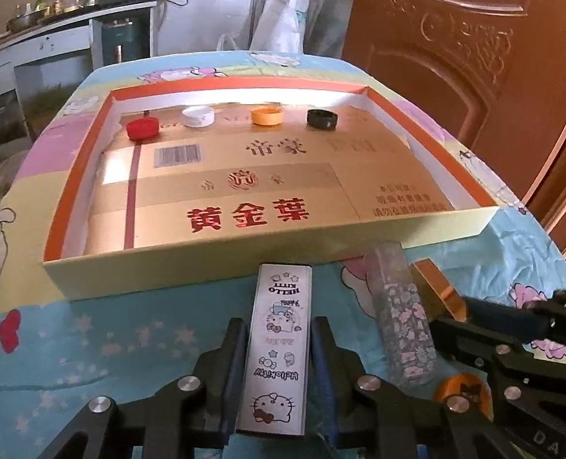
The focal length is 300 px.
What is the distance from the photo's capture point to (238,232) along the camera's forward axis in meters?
0.176

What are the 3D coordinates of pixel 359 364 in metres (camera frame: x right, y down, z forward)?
(0.025, 0.044, 0.088)

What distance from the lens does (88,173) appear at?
0.178 metres

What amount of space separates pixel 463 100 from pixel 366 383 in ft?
2.400

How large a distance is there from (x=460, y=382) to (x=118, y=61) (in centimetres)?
179.3

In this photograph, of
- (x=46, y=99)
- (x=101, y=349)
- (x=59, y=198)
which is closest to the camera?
(x=101, y=349)

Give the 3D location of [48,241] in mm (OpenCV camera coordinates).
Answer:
(-115, 4, 114)

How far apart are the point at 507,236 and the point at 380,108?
198 mm

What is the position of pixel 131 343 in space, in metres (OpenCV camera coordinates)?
(-0.071, 0.052, 0.119)

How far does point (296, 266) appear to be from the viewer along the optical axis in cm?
13.8

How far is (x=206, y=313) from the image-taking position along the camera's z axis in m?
0.137

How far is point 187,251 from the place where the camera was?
0.127 meters

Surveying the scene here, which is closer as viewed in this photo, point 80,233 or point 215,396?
point 215,396

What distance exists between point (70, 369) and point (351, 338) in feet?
0.454

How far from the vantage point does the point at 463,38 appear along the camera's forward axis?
1.651 feet

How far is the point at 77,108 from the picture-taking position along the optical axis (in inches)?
11.42

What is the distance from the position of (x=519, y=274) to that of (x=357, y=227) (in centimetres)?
16.6

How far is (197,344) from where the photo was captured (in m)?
0.125

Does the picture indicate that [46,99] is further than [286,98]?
Yes

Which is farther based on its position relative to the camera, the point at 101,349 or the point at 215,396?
the point at 101,349

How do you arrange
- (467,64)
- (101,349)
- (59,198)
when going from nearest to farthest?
(101,349) → (59,198) → (467,64)

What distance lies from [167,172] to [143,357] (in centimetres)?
13.1

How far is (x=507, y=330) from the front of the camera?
120 mm
